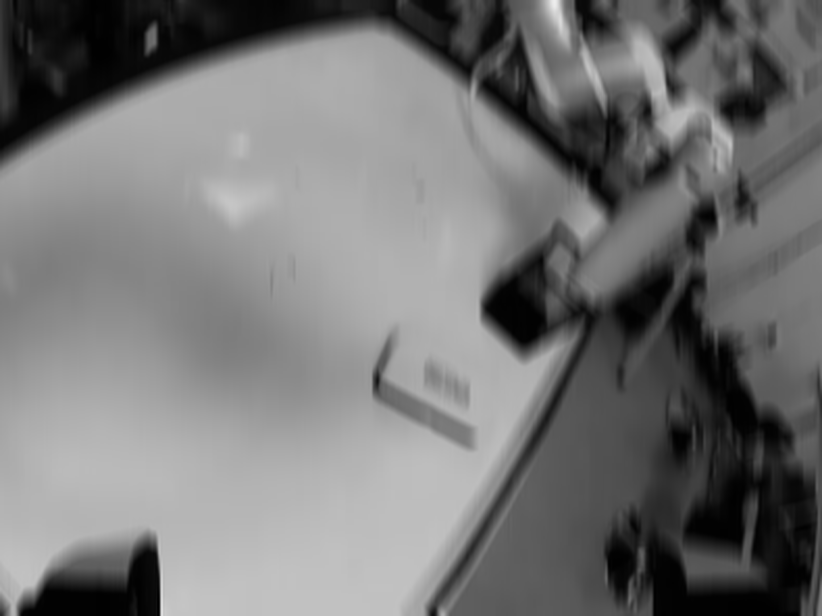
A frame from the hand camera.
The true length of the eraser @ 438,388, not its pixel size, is 4.6 inches.
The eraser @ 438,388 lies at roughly 14.3 inches from the camera.
